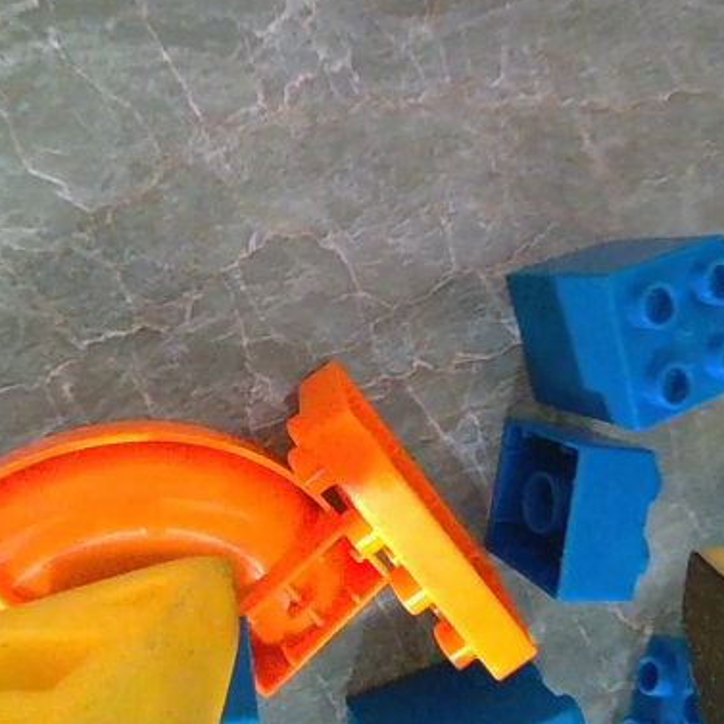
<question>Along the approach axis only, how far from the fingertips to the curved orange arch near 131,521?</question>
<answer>33 mm.</answer>
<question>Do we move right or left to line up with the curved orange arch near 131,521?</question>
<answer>Left.</answer>
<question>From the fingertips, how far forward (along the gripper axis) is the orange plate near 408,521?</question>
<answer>35 mm.</answer>
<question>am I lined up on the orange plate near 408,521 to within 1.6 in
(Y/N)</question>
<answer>Y.</answer>
